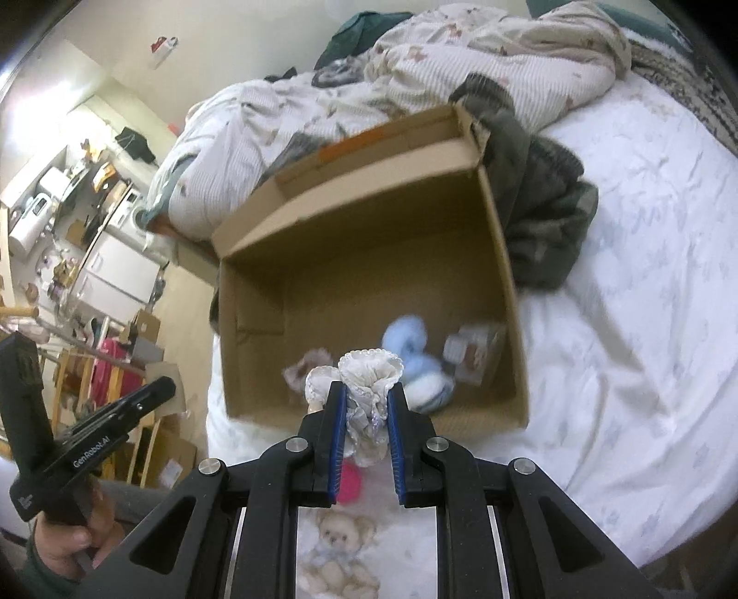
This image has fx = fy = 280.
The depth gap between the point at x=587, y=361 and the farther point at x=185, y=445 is 809 millimeters.
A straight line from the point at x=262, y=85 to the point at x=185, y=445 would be 1483 millimeters long.
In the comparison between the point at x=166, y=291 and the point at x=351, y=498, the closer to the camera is the point at x=351, y=498.
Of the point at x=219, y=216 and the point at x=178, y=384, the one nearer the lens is the point at x=178, y=384.
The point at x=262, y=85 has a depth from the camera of 649 millimeters.
